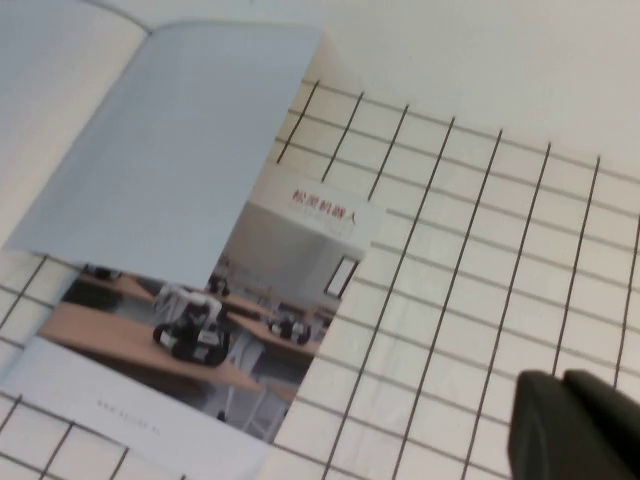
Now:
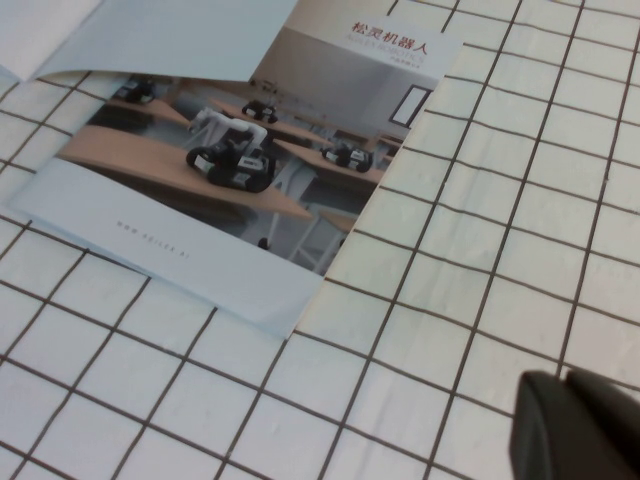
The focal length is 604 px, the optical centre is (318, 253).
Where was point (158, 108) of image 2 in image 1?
[125, 285]
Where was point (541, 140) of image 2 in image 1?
[446, 309]
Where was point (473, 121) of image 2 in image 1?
[393, 291]
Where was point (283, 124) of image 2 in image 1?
[235, 297]
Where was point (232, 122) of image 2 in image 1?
[191, 296]
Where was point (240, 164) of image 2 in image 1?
[199, 339]
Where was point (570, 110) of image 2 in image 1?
[471, 280]
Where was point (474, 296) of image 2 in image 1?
[390, 461]
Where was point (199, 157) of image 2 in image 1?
[164, 333]
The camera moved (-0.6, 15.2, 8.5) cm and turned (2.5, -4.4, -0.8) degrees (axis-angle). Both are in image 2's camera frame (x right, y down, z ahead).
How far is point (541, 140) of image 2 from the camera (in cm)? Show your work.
In image 1: (446, 309)
Lens distortion: small
Corrected for the turn = (446, 309) rotated by (-2.5, 4.4, 0.8) degrees = (495, 339)
Parallax in y = 339 - 140 = 199 px
Pixels from centre = 339 - 253 = 86 px
Depth = (focal length * move down - pixels from centre * move ahead) / parallax = (604 * 15.2 - 86 * 8.5) / 199 = (9180.8 - 731) / 199 = 8449.8 / 199 = 42.5 cm
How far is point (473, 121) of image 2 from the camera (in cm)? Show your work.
In image 1: (393, 291)
Lens distortion: small
Corrected for the turn = (393, 291) rotated by (-2.5, 4.4, 0.8) degrees = (440, 320)
Parallax in y = 320 - 121 = 199 px
Pixels from centre = 320 - 253 = 67 px
Depth = (focal length * move down - pixels from centre * move ahead) / parallax = (604 * 15.2 - 67 * 8.5) / 199 = (9180.8 - 569.5) / 199 = 8611.3 / 199 = 43.3 cm
